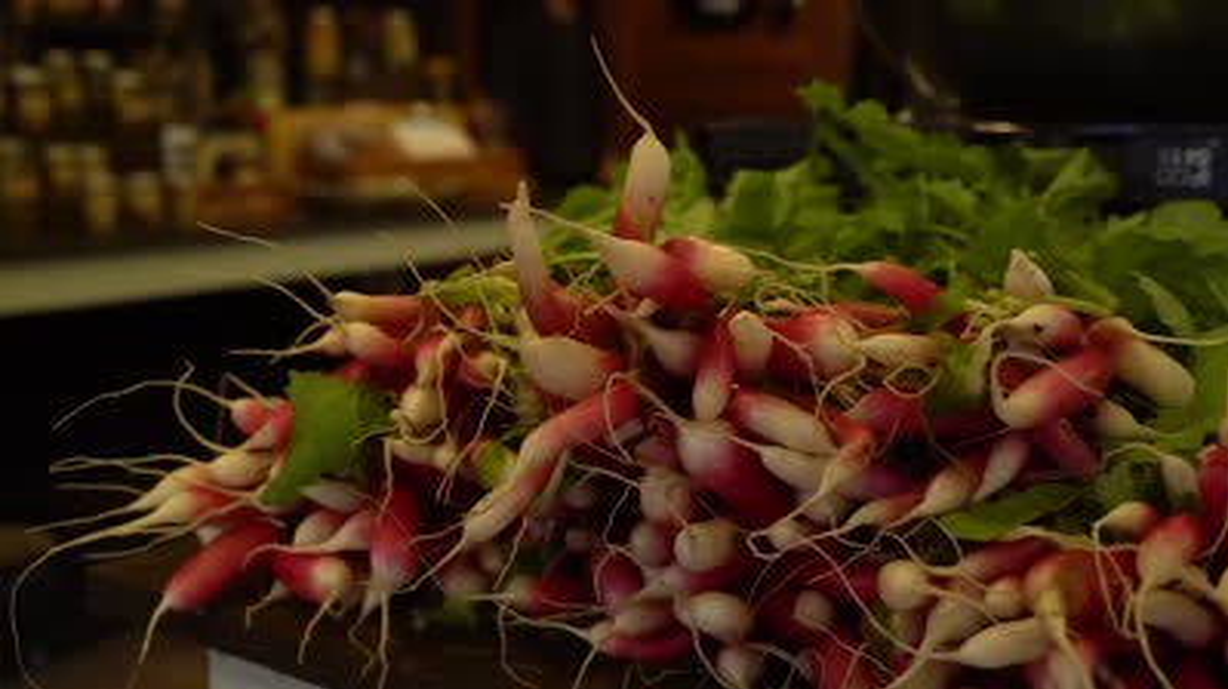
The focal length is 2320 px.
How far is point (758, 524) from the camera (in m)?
1.195
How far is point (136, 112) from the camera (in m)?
3.020
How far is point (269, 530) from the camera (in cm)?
135.0
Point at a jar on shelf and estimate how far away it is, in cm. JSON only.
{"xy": [63, 186], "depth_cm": 285.4}
